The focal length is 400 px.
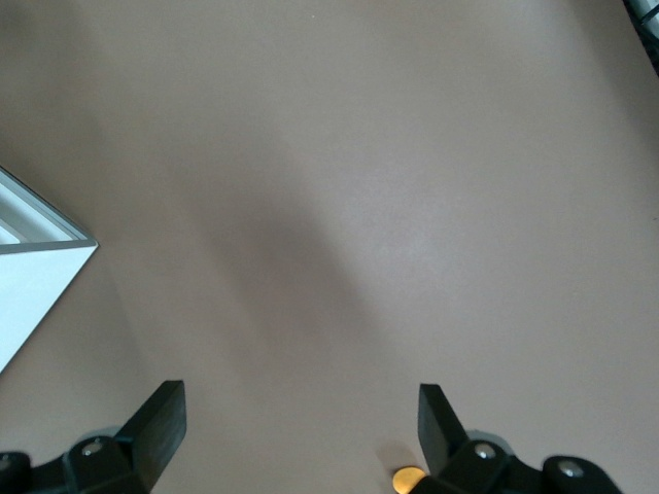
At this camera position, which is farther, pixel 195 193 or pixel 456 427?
pixel 195 193

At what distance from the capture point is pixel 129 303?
44.3 cm

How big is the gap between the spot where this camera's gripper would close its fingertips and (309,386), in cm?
29.2

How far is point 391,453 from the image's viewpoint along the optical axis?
44.1 centimetres

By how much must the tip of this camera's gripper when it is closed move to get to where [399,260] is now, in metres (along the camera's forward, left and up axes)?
(0.263, -0.082, 0.047)

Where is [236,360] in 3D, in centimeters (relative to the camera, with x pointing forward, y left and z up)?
(44.2, 10.6, -12.5)

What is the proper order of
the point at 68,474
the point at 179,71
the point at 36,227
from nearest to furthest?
the point at 68,474 → the point at 36,227 → the point at 179,71

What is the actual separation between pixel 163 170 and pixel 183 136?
43 mm

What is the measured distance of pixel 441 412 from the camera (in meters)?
0.125

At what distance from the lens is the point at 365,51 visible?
0.412m

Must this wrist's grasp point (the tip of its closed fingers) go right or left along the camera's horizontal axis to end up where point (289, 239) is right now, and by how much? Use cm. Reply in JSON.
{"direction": "left", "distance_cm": 3.5}

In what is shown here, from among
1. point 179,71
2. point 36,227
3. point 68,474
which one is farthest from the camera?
point 179,71

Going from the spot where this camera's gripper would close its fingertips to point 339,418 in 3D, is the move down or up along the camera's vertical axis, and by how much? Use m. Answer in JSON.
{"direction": "down", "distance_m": 0.129}

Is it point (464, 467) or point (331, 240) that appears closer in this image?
point (464, 467)

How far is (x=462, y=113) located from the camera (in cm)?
41.2

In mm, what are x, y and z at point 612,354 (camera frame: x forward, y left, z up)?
(423, -300, -114)

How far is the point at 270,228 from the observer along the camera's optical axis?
1.411ft

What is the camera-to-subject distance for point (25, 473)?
3.96 inches

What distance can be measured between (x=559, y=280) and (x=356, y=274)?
215 millimetres

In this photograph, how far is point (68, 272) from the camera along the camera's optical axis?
0.418 m

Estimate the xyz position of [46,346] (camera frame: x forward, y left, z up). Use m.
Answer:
(0.450, 0.325, -0.112)

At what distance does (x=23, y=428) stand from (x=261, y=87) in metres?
0.475

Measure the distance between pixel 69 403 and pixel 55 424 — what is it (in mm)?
31

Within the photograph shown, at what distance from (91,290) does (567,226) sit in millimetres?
523

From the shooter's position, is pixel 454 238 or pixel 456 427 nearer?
pixel 456 427

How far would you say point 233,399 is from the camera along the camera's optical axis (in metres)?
0.445

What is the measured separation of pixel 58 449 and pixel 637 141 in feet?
2.368
